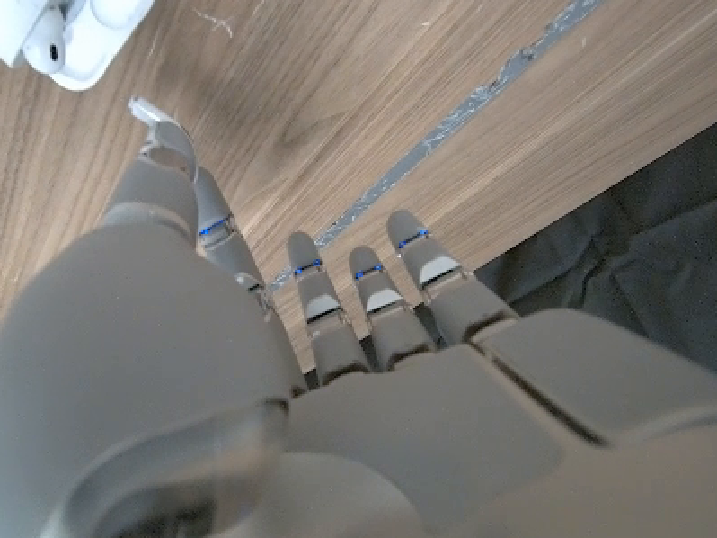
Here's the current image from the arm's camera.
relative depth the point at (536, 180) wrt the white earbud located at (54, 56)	28.4 centimetres
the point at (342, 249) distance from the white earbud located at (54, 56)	27.5 centimetres
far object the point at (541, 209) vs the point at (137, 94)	the point at (541, 209)
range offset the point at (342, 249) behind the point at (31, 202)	18.4 centimetres
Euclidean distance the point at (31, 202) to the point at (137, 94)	9.4 centimetres
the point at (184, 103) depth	19.4 centimetres
